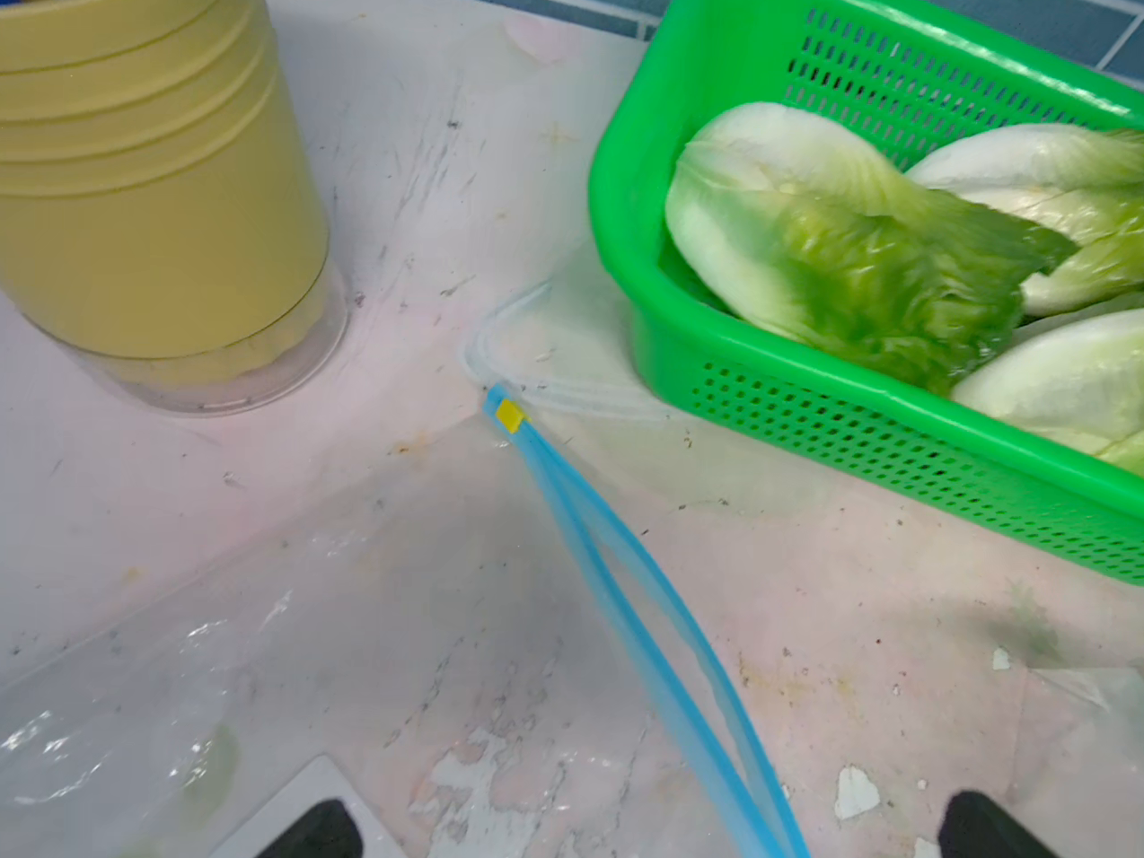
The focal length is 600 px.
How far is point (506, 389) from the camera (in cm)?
28.4
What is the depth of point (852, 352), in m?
0.256
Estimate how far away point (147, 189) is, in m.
0.168
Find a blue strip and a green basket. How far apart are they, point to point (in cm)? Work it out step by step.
Blue strip: at (753, 809), depth ≈ 23.6 cm
Green basket: at (778, 28), depth ≈ 32.9 cm
Offset across the image ≈ 35.0 cm
Depth offset = 32.9 - 23.6 = 9.3 cm
Straight-line distance = √(offset across the image² + depth offset²) = √(35.0² + 9.3²) = 36.2 cm
